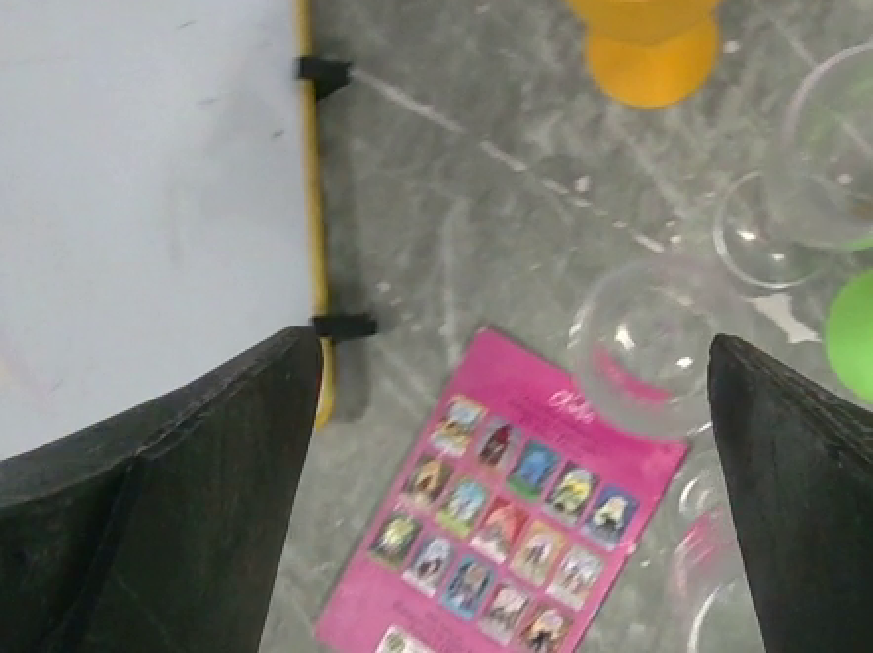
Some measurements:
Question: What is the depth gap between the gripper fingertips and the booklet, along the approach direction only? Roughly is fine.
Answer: Approx. 8 centimetres

